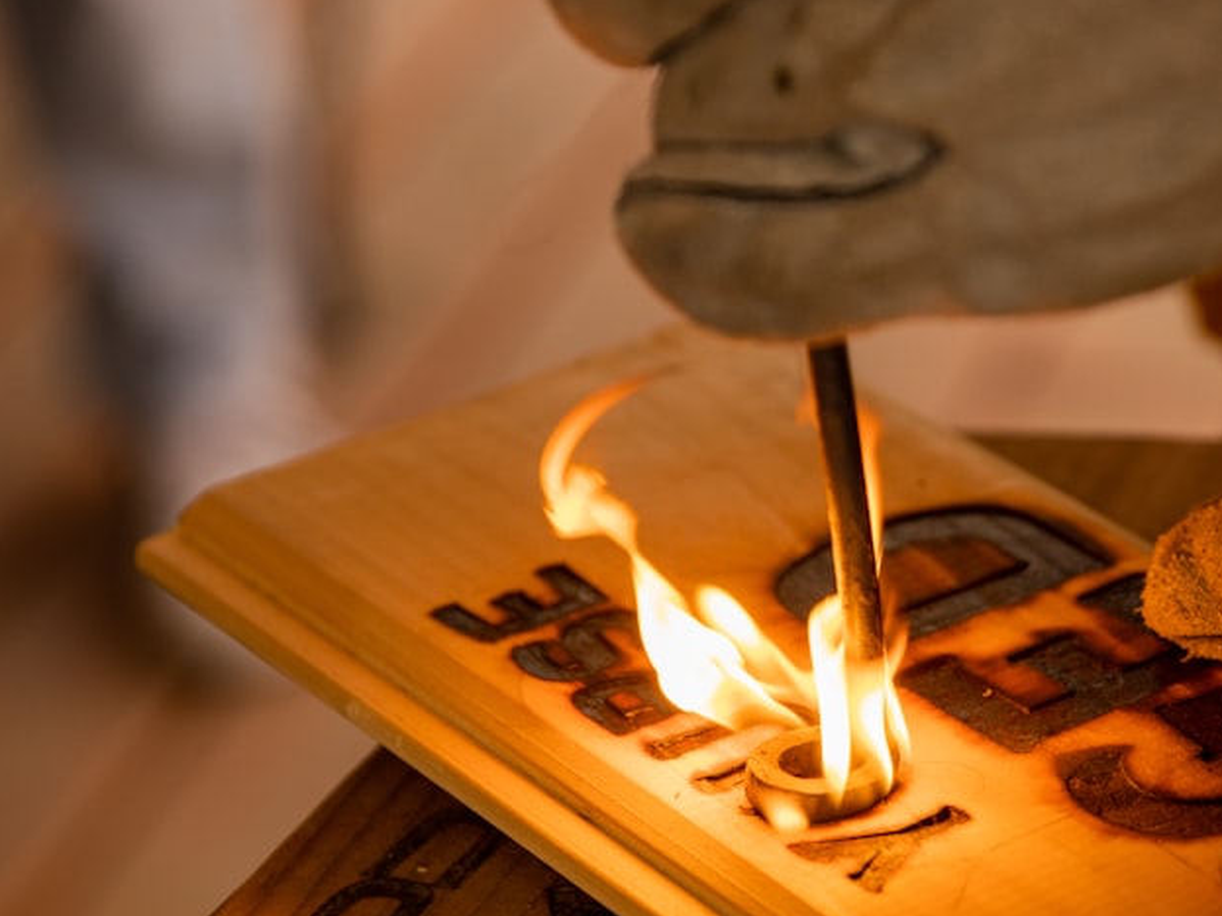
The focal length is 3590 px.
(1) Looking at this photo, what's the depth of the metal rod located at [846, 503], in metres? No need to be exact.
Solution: 0.84 m.
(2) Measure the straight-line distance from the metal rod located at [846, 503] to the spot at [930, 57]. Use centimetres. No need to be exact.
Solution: About 13 cm.
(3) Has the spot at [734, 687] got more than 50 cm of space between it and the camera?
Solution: Yes.
